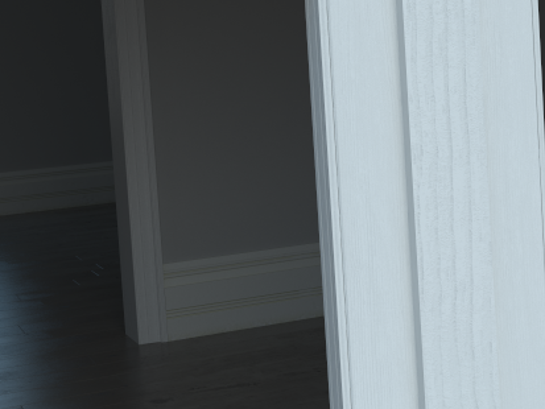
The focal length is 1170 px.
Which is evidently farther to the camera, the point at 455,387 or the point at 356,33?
the point at 455,387

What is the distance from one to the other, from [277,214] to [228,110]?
0.57m

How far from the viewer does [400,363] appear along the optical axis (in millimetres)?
736

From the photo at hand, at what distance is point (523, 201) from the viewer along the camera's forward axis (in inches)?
29.9

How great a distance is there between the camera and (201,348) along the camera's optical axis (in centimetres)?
531

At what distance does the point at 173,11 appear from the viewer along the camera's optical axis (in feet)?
17.5

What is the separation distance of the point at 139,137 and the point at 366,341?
4663 mm

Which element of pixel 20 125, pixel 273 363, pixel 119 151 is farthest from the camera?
pixel 20 125

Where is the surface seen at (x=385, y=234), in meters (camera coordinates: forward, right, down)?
(0.72, 0.07, 0.02)

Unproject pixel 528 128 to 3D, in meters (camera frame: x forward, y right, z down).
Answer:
(0.75, 0.16, -0.05)

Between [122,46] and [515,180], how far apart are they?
4.62m

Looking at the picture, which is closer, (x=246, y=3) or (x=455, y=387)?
(x=455, y=387)

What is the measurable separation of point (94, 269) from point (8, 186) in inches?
110

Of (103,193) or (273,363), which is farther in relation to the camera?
(103,193)

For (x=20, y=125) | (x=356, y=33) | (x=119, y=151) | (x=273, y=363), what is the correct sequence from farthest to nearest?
(x=20, y=125) → (x=119, y=151) → (x=273, y=363) → (x=356, y=33)

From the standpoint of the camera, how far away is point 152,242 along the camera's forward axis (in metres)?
5.40

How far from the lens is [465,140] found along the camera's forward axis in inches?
28.7

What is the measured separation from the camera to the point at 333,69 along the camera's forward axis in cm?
70

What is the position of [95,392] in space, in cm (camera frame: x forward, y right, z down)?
(476, -71, 75)

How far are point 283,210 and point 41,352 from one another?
4.30 feet

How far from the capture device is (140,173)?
210 inches

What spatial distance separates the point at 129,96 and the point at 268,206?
0.87 meters

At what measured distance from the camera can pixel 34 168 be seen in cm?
985
